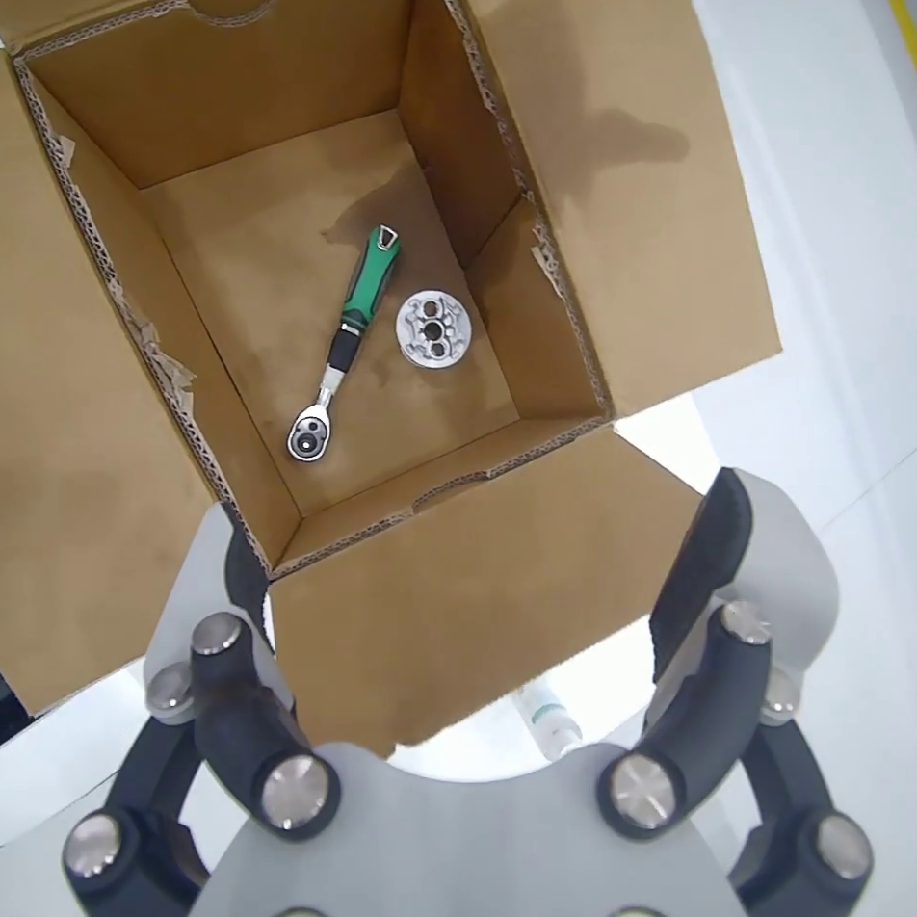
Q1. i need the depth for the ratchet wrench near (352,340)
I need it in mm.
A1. 380mm

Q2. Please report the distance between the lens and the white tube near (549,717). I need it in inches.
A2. 16.0in

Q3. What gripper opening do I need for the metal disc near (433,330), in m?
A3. 0.060m

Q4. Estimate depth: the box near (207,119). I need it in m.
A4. 0.304m

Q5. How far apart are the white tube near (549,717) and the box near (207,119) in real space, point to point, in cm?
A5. 53.6cm

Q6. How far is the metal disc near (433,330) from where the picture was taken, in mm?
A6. 368mm

